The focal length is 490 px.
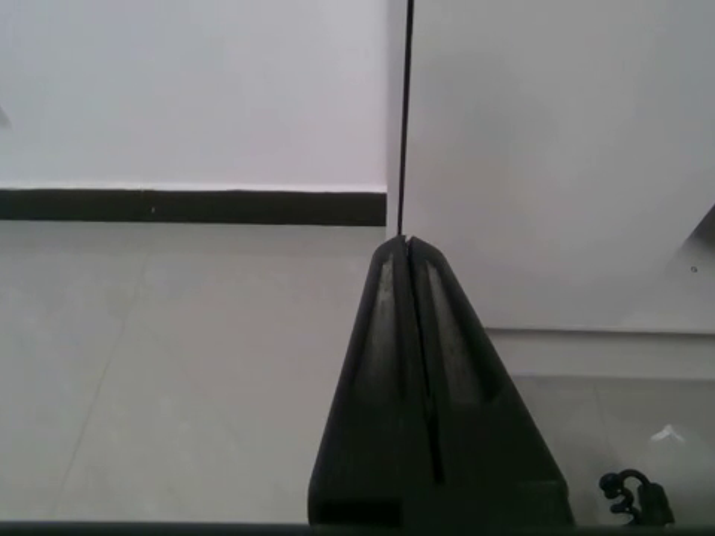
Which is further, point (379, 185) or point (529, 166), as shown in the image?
point (379, 185)

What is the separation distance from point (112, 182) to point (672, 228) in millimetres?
628

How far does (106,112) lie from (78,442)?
36.9 cm

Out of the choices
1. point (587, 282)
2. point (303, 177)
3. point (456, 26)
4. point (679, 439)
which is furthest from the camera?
point (303, 177)

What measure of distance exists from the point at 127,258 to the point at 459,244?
18.68 inches

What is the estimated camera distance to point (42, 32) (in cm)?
49.2

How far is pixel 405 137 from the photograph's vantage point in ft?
0.972

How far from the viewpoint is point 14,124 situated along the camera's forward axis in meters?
0.576

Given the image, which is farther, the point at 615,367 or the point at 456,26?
the point at 615,367

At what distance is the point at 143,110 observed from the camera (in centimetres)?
55.9

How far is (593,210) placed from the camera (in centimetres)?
33.1

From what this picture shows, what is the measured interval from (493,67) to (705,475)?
0.479 m

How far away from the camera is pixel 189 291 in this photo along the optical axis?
62.4 centimetres

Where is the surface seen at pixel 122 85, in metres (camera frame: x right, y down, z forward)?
(-0.257, -0.200, 0.535)

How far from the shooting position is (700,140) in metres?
0.273

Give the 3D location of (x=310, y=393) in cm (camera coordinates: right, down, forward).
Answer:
(-5.3, 14.1, 54.7)

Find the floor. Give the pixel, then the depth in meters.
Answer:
[116, 389], 0.553 meters

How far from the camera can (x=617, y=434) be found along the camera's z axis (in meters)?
0.508
